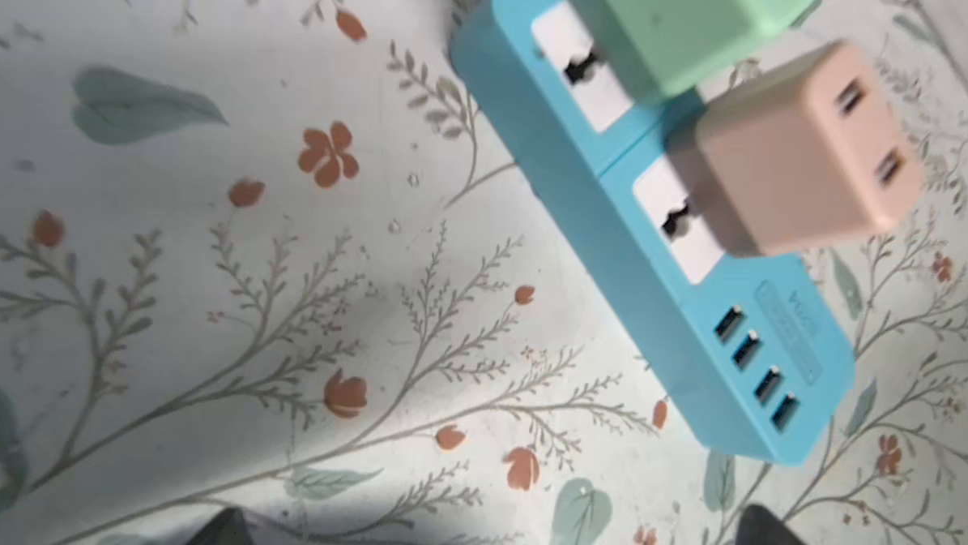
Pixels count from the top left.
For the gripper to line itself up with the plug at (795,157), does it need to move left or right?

right

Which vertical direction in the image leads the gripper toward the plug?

up

